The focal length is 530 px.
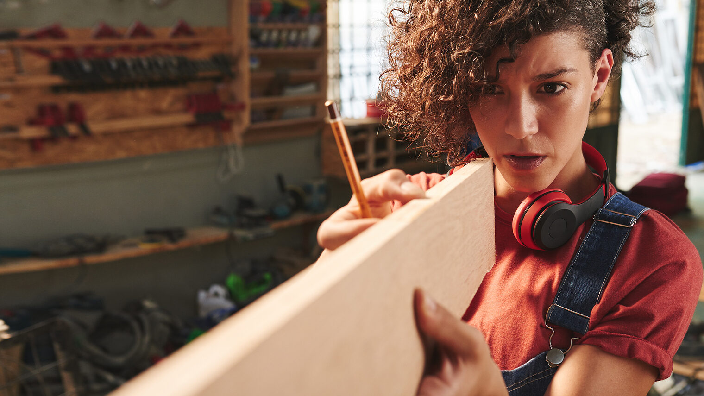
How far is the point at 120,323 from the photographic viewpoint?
3.45 m

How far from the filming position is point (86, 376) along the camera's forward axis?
3.23 meters

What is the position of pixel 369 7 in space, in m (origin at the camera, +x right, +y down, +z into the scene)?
(0.17, -1.87, 5.23)

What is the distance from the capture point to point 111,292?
4.07 meters

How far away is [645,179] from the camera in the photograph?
409 centimetres

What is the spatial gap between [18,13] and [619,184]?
20.2ft

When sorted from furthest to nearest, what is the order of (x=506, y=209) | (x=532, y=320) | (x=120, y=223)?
(x=120, y=223), (x=506, y=209), (x=532, y=320)

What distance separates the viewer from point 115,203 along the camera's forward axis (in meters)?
4.02

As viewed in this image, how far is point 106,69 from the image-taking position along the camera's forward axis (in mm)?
3609

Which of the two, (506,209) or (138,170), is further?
(138,170)

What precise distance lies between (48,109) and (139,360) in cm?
175

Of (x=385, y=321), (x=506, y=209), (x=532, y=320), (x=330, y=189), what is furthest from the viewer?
(x=330, y=189)

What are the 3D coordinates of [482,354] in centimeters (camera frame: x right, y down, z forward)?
(14, 17, 57)

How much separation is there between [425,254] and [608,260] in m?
0.46

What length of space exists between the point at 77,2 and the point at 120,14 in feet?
0.93

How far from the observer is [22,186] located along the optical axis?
359 centimetres

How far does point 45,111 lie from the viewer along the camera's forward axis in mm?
3502

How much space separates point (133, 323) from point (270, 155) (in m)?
2.08

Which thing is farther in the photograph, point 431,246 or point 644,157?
point 644,157

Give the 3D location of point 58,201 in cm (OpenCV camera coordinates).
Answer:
(-206, 2, 374)

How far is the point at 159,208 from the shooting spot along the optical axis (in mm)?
4281

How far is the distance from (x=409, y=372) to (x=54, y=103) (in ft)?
12.4

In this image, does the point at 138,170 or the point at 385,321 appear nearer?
the point at 385,321
